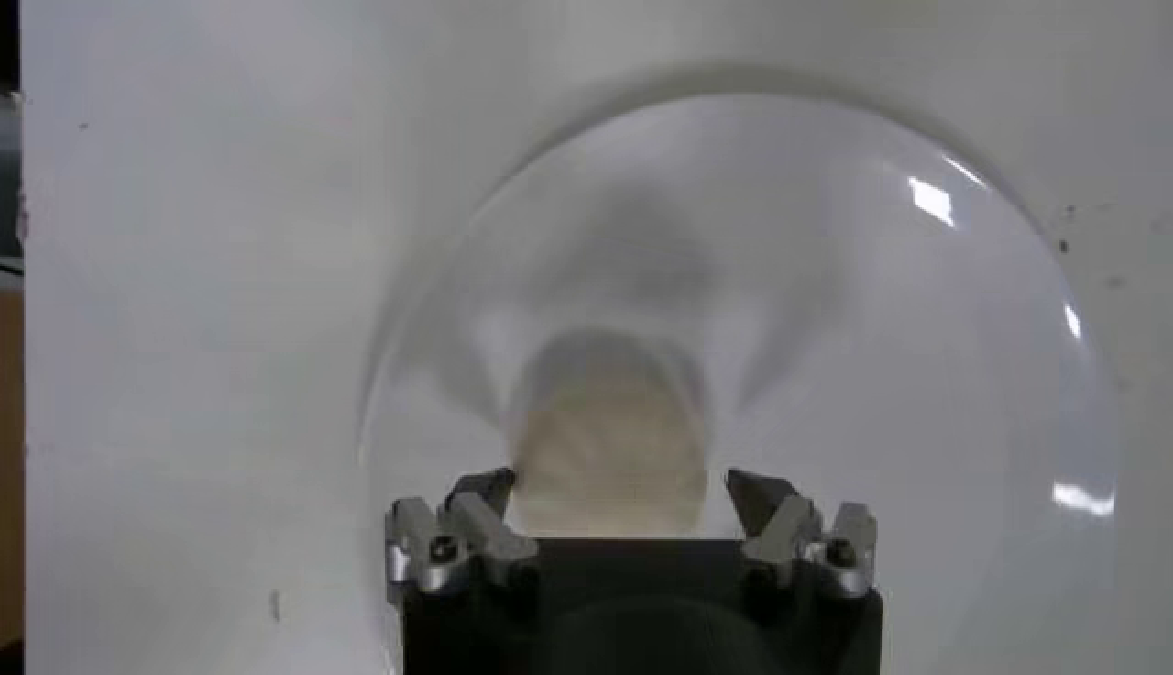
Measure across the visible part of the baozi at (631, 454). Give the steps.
Physical size ≈ 8.1 cm
Edge pixels: (515, 454), (702, 454)
Size in the image = 702 - 515 = 187 px
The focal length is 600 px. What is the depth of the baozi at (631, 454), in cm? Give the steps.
Distance from the camera = focal length · physical size / size in the image = 600 · 8.1 / 187 = 26.0 cm
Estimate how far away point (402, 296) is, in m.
0.248
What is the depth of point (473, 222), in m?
0.238
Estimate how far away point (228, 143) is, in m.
0.240
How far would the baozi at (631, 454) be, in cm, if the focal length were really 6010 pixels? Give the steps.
Distance from the camera = focal length · physical size / size in the image = 6010 · 8.1 / 187 = 260.3 cm
